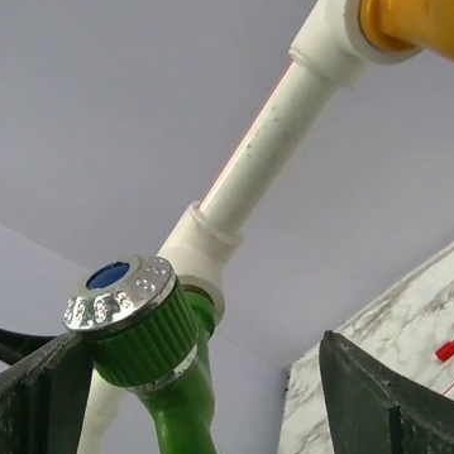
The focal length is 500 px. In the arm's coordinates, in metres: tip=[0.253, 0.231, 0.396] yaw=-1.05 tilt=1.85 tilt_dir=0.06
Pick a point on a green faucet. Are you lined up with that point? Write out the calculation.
Green faucet: at (175, 419)
Going straight down, the gripper lands at: (203, 348)
Gap right in the picture ~ -0.028 m
Gap up in the picture ~ 0.002 m
Picture right, in the arm's axes = (cos(yaw), sin(yaw)) = (cos(-1.05), sin(-1.05)) = (0.498, -0.867)
Picture up, in the arm's axes = (-sin(yaw), cos(yaw)) = (0.867, 0.498)
Move = gap right * picture right + gap up * picture up = -0.028 * (0.498, -0.867) + 0.002 * (0.867, 0.498) = (-0.012, 0.025) m
Target = tip + move = (0.253, 0.231) + (-0.012, 0.025) = (0.241, 0.256) m
Distance to move = sqrt((-0.012)**2 + 0.025**2) = 0.028 m
Lined up (within 0.02 m)? 0.028 >= 0.02, so no
